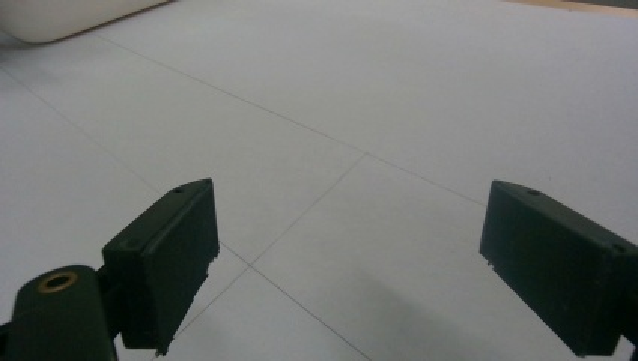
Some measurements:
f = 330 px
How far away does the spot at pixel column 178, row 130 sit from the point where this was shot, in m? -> 0.223
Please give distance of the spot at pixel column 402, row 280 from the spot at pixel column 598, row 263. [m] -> 0.082
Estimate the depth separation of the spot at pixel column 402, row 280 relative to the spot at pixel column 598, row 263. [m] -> 0.076
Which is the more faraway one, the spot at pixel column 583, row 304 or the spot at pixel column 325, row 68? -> spot at pixel column 325, row 68
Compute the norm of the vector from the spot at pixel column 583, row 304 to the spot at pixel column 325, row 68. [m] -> 0.243
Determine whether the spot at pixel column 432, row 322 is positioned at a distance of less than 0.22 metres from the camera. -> Yep.
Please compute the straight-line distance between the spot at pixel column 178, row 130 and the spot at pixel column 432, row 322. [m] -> 0.192
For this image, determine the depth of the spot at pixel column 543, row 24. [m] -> 0.307
